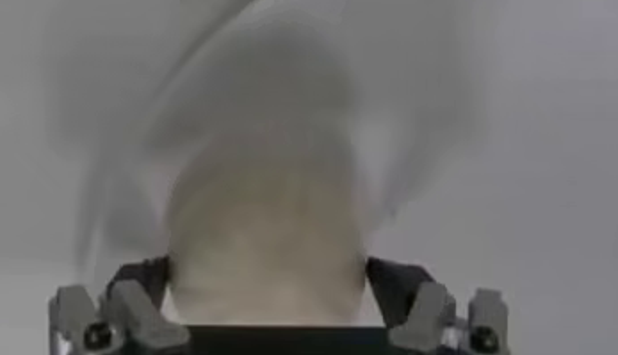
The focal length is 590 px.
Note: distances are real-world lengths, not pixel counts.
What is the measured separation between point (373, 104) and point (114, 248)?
0.123 metres

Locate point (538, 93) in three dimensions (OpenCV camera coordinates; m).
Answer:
(0.099, -0.037, 0.267)

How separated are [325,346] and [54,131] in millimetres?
145

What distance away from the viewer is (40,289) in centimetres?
23.7

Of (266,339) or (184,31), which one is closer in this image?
(266,339)

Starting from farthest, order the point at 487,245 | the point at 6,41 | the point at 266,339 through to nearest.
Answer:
the point at 487,245 → the point at 6,41 → the point at 266,339

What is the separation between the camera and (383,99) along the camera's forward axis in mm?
253

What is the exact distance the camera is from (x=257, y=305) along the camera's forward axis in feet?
0.755

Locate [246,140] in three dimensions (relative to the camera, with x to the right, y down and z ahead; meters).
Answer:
(-0.026, -0.016, 0.241)

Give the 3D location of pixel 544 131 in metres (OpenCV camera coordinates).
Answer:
(0.102, -0.021, 0.270)

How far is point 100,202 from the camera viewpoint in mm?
239

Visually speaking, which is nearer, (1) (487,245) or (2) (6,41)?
(2) (6,41)

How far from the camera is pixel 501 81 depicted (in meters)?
0.263

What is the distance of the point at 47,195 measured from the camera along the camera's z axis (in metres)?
0.235

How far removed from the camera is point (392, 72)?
0.251 m

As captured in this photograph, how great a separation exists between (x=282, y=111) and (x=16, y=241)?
0.123 metres

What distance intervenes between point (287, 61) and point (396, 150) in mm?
62

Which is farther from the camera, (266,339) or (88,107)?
(88,107)

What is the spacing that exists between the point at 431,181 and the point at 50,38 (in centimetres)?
17.3

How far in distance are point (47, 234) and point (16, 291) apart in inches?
1.06

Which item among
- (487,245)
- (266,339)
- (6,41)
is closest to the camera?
(266,339)

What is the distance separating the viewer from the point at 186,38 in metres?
0.242

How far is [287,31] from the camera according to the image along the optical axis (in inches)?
9.25
